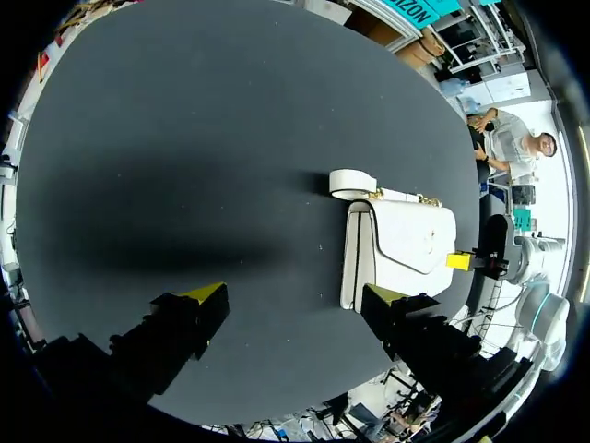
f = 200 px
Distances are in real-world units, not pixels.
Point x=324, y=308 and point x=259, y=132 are 212 millimetres apart.
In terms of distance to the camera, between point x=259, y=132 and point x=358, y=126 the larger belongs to point x=358, y=126.
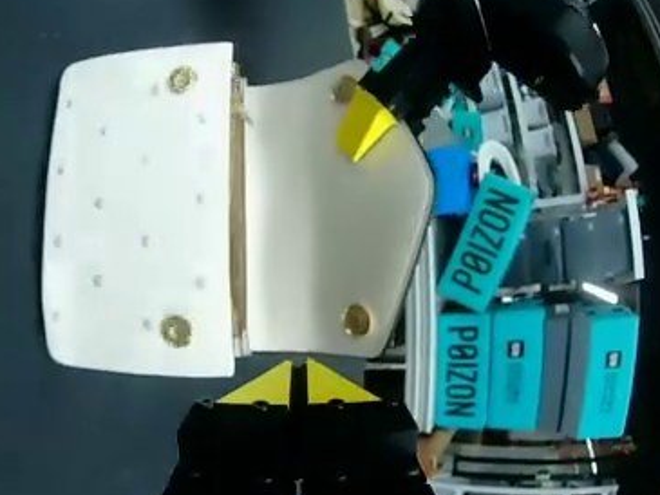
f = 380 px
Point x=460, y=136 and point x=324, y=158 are 1978 millimetres apart.
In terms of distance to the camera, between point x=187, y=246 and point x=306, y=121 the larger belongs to point x=306, y=121.
